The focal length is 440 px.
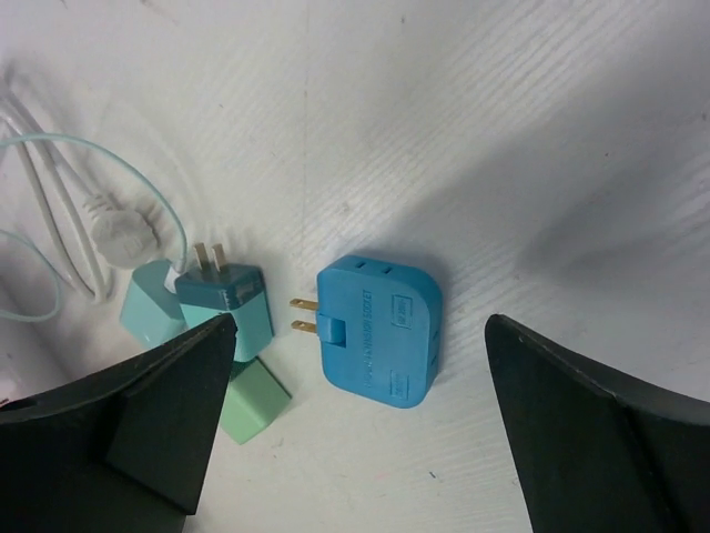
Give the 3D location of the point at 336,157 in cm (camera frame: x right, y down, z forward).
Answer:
(-1.1, -4.9, 18.3)

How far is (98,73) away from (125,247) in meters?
0.092

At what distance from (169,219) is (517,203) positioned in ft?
0.617

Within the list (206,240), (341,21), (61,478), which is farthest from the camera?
(206,240)

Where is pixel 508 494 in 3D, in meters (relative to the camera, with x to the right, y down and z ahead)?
(0.070, 0.107, 0.210)

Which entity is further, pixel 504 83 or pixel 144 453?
pixel 504 83

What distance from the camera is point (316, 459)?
26.9cm

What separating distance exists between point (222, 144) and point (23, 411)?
0.163m

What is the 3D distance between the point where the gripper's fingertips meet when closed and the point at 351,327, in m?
0.046

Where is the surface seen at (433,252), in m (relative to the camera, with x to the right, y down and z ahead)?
(0.028, -0.009, 0.180)

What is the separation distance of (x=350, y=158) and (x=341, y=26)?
0.159ft

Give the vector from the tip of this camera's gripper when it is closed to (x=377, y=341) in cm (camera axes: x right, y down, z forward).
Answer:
(0.7, 1.2, 4.1)

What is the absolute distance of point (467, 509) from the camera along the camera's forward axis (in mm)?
226

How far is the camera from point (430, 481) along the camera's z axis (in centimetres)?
23.1

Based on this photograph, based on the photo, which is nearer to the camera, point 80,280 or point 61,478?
point 61,478

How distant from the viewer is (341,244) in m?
0.199

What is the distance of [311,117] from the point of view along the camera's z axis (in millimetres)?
181

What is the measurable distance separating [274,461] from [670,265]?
0.253 m

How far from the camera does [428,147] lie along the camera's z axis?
16.4cm

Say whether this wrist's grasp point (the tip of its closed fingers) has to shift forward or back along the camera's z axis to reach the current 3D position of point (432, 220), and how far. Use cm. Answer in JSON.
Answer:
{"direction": "forward", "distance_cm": 2.5}

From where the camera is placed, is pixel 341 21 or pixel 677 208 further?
pixel 341 21

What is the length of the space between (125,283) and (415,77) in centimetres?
23.7

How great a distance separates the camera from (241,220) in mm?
221

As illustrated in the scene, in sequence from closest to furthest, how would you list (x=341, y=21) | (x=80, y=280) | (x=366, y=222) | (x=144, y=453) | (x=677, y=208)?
(x=144, y=453) < (x=677, y=208) < (x=341, y=21) < (x=366, y=222) < (x=80, y=280)

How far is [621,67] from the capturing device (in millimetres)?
129

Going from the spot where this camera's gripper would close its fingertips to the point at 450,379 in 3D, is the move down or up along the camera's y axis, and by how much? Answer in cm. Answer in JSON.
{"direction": "down", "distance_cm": 3.1}

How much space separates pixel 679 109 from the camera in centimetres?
12.6
